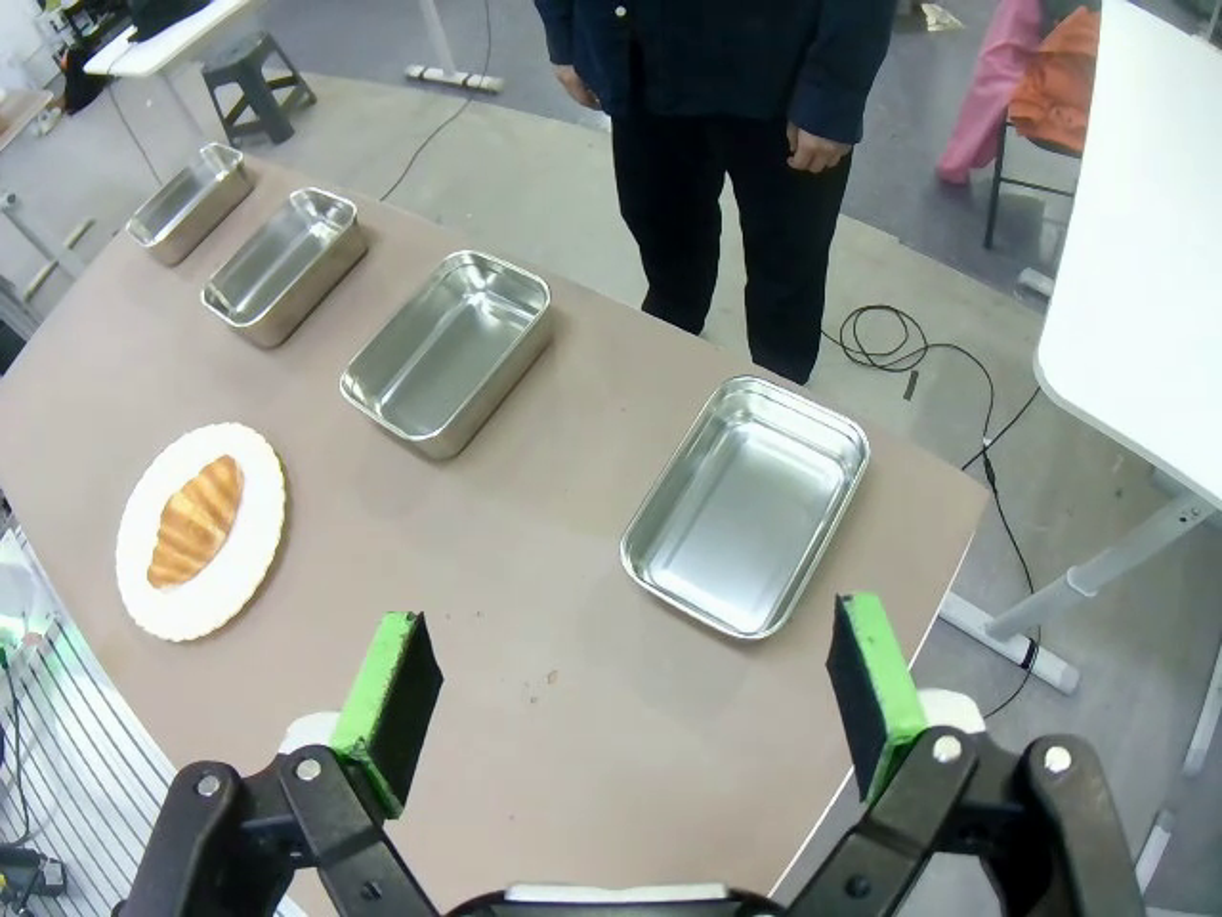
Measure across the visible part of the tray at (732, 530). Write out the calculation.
Actual size ≈ 13.2 cm
Opposite edges: (668, 466), (826, 547)
Size in the image = √((826 − 668)² + (547 − 466)²) = 178 px
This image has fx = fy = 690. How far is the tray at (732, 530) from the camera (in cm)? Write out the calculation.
Distance from the camera = focal length × actual size / size in the image = 690 × 13.2 / 178 = 51.2 cm
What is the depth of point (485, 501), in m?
0.56
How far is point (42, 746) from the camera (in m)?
0.66
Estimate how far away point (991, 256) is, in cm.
166.5
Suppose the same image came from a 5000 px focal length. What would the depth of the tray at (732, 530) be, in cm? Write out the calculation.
Distance from the camera = focal length × actual size / size in the image = 5000 × 13.2 / 178 = 370.8 cm
